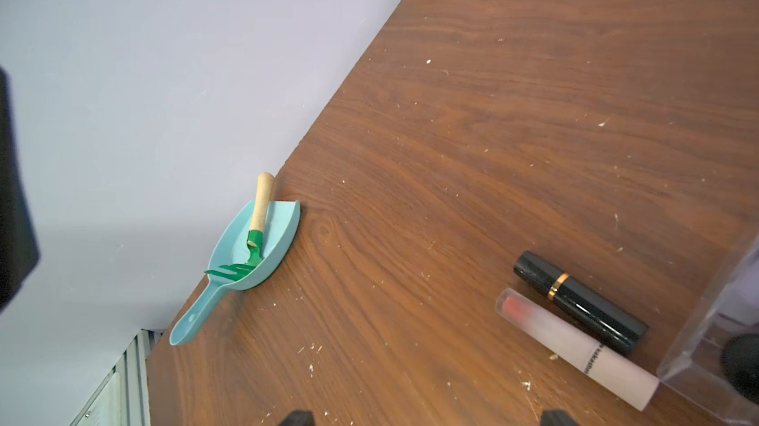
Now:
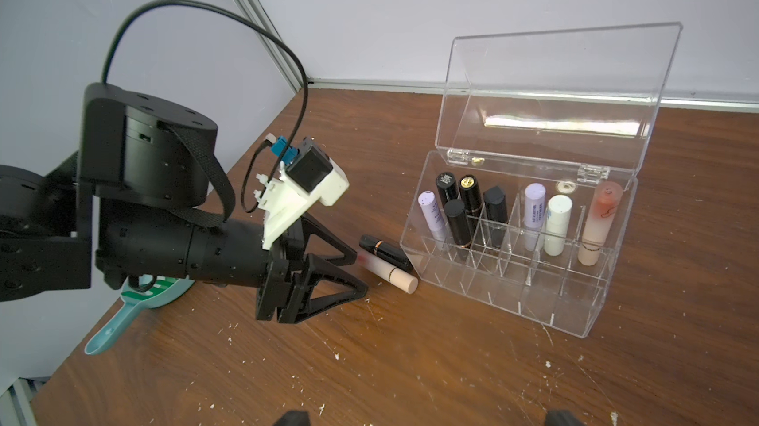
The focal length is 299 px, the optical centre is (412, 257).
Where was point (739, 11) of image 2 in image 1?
out of view
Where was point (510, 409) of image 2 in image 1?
out of view
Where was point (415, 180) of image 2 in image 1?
hidden
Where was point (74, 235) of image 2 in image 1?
moved
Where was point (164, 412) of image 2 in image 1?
out of view
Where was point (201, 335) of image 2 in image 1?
[280, 347]
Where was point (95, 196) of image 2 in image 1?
moved
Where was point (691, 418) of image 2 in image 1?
out of view
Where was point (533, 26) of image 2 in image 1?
out of view
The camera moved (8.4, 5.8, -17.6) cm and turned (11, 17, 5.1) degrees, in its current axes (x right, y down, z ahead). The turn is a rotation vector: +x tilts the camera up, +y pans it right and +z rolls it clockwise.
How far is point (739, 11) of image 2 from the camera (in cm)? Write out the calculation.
Match in image 1: out of view, so can't triangulate
Depth by eye ≈ 28.7 cm
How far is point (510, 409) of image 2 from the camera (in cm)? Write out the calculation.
Match in image 1: out of view, so can't triangulate
Depth by eye ≈ 26.4 cm
